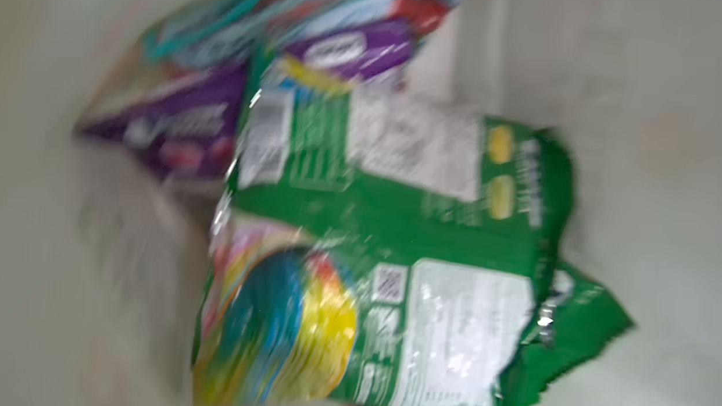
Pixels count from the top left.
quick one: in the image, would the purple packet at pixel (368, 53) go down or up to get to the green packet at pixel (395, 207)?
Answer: down
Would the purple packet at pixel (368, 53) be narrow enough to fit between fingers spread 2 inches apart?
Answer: yes
